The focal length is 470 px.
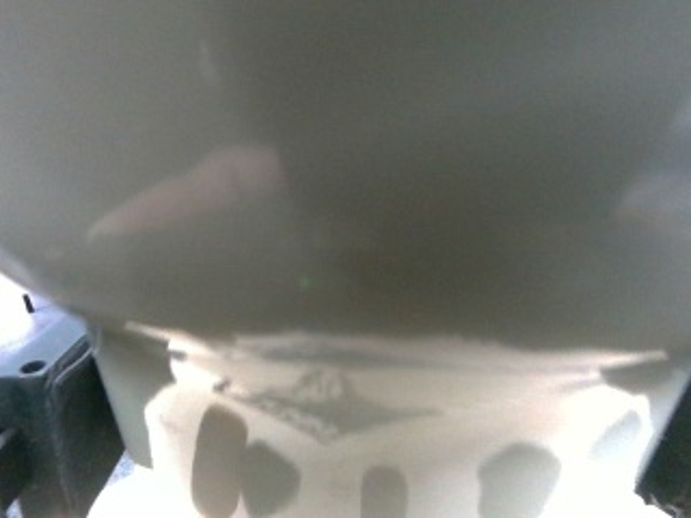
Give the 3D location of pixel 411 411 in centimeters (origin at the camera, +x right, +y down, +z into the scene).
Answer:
(0.8, 1.8, 5.7)

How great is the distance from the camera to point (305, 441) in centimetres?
5.9

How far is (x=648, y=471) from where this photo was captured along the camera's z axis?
77mm

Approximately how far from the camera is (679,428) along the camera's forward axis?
0.071m

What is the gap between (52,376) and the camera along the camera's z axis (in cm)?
6.3

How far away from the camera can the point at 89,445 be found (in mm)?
71

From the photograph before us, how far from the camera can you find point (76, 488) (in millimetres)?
68

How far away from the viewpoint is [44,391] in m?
0.062

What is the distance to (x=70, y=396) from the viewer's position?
6.6 centimetres

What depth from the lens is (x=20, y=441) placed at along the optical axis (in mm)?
62
